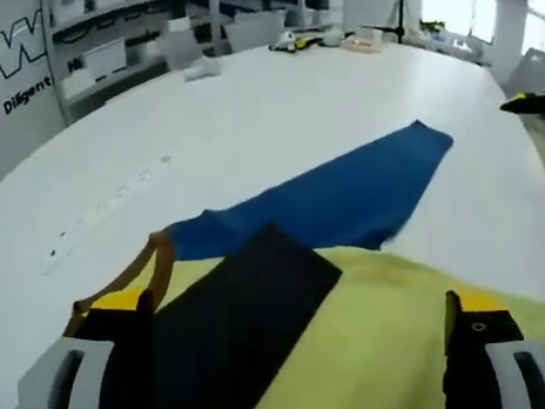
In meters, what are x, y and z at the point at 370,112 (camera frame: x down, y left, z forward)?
(-0.174, -0.184, 0.425)

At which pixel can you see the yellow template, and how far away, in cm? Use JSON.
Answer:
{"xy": [392, 324], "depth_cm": 15.9}

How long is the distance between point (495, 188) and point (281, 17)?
3.214 metres

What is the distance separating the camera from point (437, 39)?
220.4cm

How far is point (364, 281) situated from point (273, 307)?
7.7 centimetres

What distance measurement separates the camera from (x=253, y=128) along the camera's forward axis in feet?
1.328

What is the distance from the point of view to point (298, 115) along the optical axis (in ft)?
1.405

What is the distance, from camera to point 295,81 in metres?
0.587

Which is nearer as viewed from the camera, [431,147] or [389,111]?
[431,147]

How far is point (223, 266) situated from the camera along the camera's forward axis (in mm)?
214

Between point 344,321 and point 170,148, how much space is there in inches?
14.01

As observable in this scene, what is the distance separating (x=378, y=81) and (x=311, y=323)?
0.633 meters

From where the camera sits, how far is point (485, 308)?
6.9cm

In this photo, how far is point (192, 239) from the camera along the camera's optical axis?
237 millimetres

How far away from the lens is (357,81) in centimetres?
57.3

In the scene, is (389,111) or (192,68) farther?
(192,68)

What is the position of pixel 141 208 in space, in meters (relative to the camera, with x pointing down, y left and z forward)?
(0.008, 0.165, 0.284)

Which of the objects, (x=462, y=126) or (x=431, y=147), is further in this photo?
(x=462, y=126)
